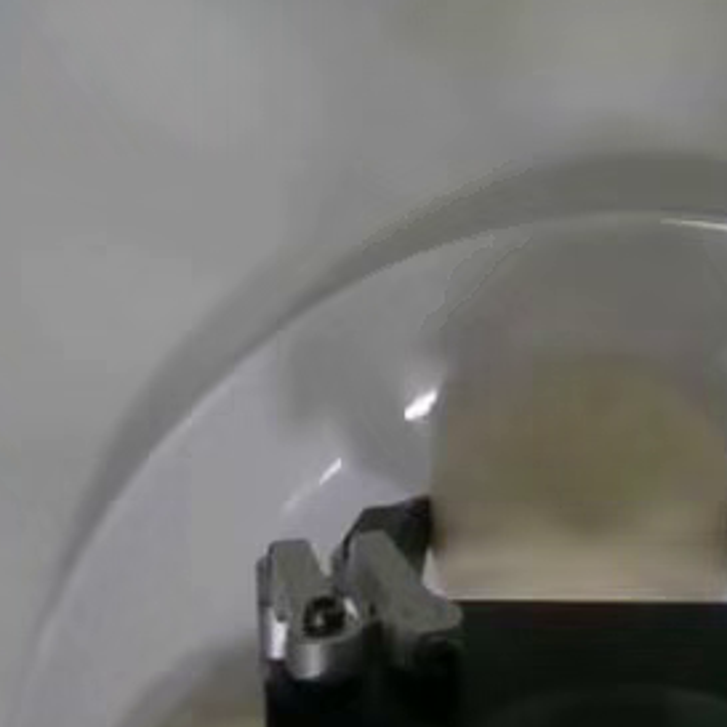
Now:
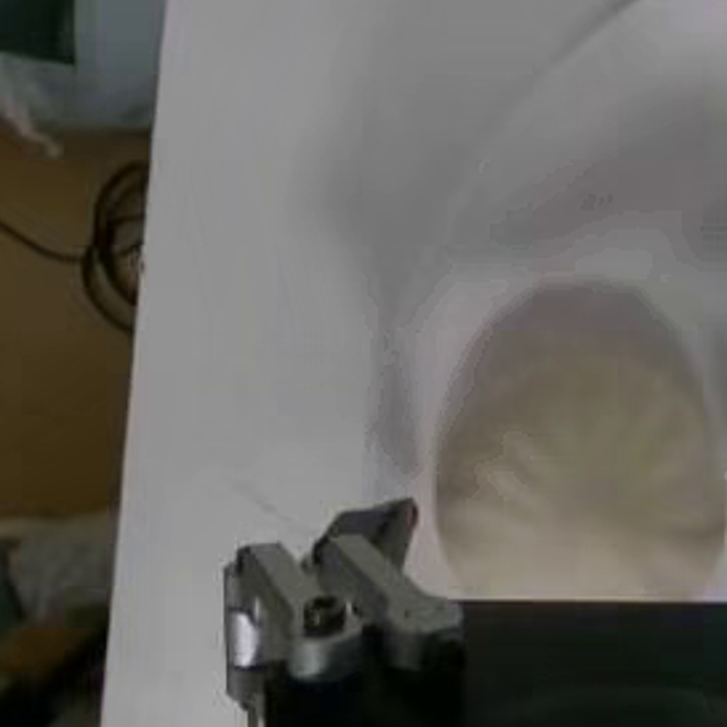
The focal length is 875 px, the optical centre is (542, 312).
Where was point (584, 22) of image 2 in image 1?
[232, 350]
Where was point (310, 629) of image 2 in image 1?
on the gripper
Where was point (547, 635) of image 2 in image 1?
on the gripper
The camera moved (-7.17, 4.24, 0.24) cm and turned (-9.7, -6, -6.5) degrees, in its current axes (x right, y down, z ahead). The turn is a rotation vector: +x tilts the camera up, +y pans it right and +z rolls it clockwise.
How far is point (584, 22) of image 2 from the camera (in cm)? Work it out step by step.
In image 1: (232, 350)
Lens distortion: small
Without the rotation = (232, 350) rotated by (9.7, 6, 6.5) degrees = (335, 173)
Shift in x = 335 - 584 = -249 px
Pixels from centre = 335 - 542 = -207 px
Depth = (focal length · move right - pixels from centre · move ahead) / shift = (875 · (-7.17) - (-207) · 0.24) / (-249) = (-6273.75 - (-49.68)) / (-249) = -6224.07 / (-249) = 25.0 cm
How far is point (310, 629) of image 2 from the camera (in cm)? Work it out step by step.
In image 1: it moves with the camera, so can't triangulate
Depth by eye ≈ 14.4 cm
